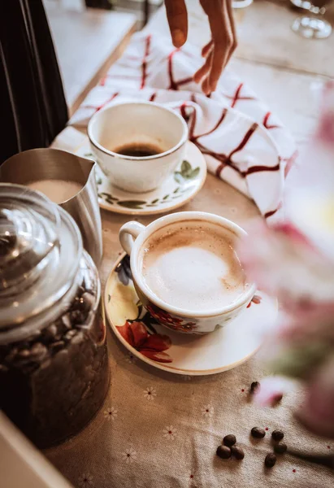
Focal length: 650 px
Q: Estimate the white coffee cup near (x=170, y=311)'s real width, not how big it looks in the image. Answer in cm.
A: 11.0
Q: What distance separates the white coffee cup near (x=170, y=311) from the camera, in cm?
A: 55.9
